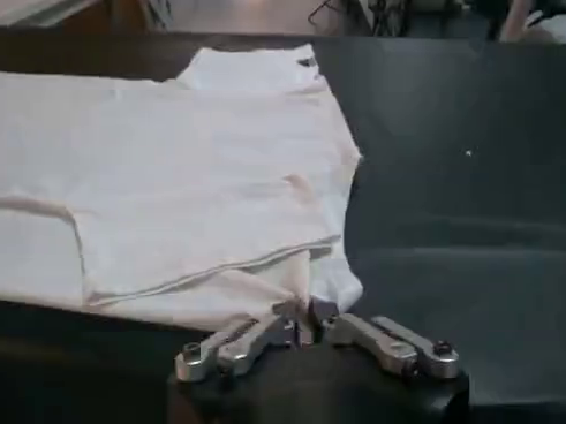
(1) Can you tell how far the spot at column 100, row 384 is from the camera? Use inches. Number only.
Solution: 8.7
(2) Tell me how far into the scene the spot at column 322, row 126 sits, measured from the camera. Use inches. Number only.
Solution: 16.4
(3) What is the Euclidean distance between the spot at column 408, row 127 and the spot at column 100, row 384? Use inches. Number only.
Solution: 14.7
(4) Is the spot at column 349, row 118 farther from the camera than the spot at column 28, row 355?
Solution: yes
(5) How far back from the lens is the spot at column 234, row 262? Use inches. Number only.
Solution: 10.7
